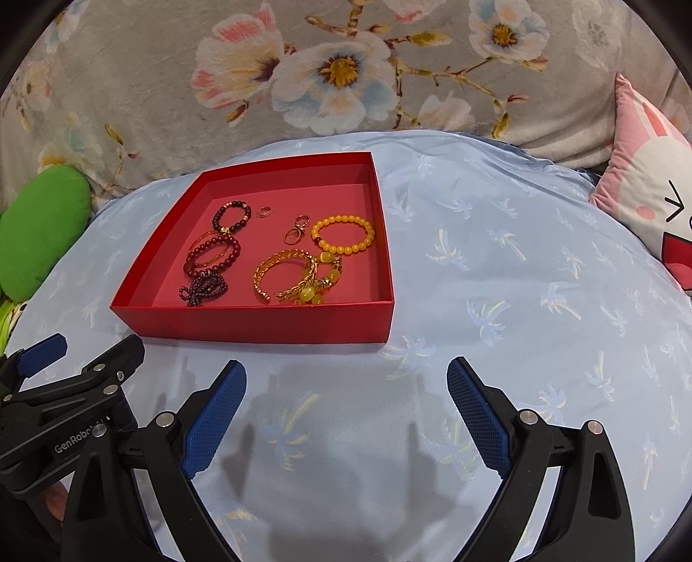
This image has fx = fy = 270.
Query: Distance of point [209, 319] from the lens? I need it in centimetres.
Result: 16.9 centimetres, roughly.
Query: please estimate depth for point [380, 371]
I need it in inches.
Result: Point [380, 371] sits about 6.9 inches away.
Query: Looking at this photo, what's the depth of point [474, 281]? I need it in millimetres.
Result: 227 millimetres or so.
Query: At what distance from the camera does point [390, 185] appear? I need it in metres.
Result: 0.332 metres or so.
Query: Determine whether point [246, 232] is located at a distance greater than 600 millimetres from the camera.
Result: No.
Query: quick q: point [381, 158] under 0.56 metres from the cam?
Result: Yes.
